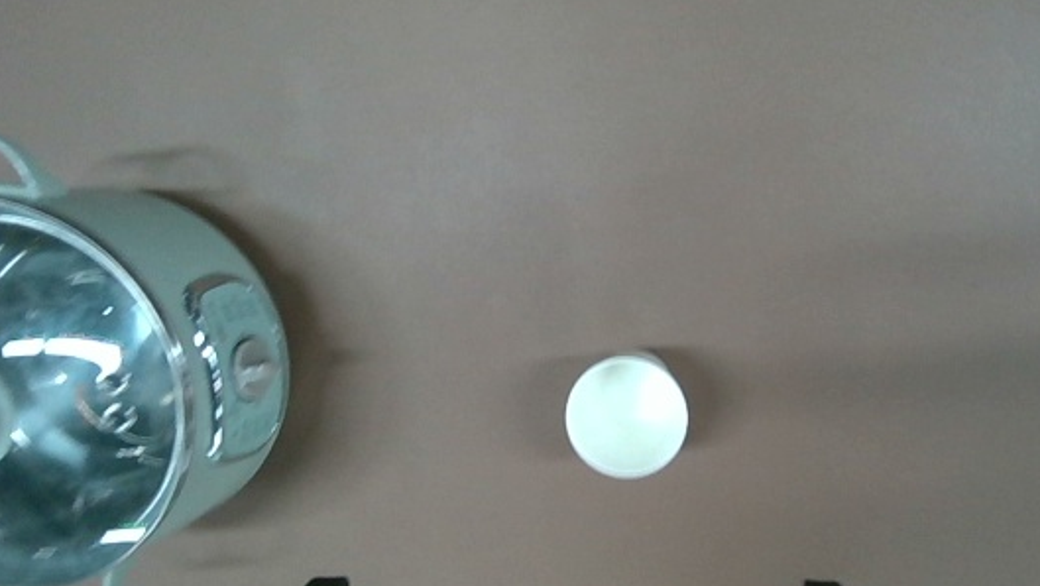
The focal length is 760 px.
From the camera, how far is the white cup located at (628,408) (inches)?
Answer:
19.5 in
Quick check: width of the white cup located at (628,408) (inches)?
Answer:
3.1 in
